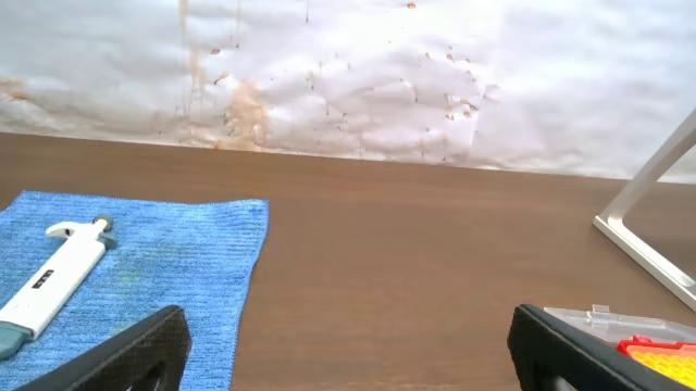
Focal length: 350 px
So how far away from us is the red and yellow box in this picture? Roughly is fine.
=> Estimated at 232 mm.
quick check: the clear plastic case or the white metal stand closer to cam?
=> The clear plastic case is closest.
